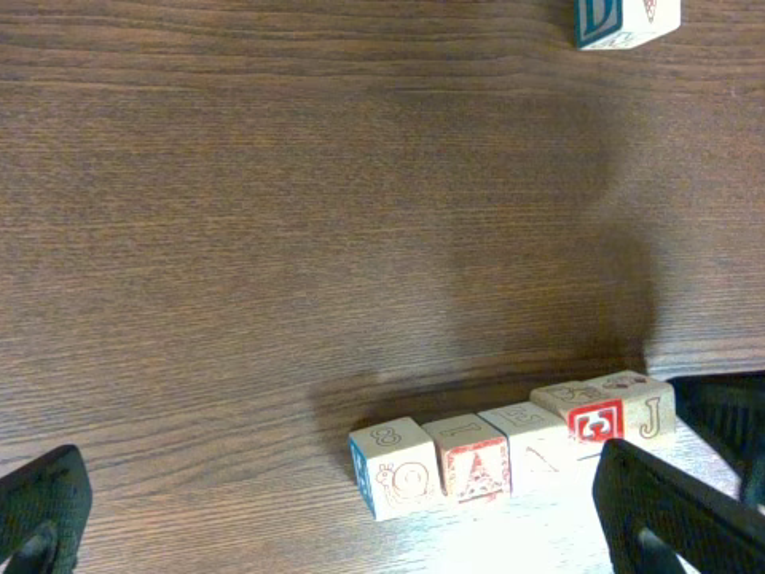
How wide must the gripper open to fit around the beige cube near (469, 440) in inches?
1.3
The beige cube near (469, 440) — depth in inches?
9.1
